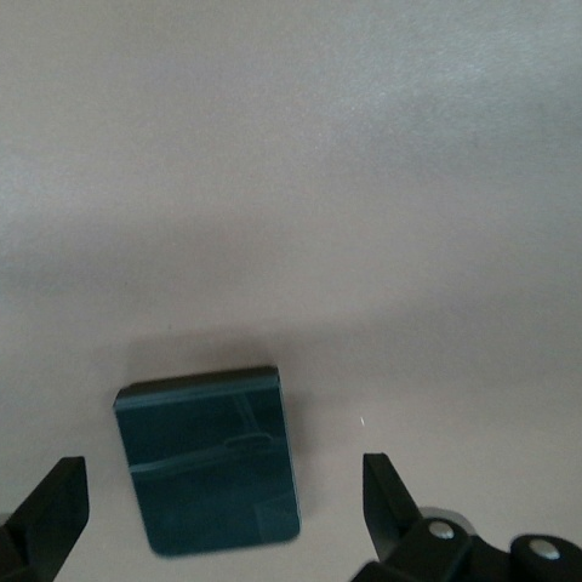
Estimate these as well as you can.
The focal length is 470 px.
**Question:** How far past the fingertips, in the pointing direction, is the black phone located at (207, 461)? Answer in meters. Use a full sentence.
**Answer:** Projected onto the approach axis, the distance from the fingertips to the black phone located at (207, 461) comes to 0.035 meters.

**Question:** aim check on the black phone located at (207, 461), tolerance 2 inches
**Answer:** Yes

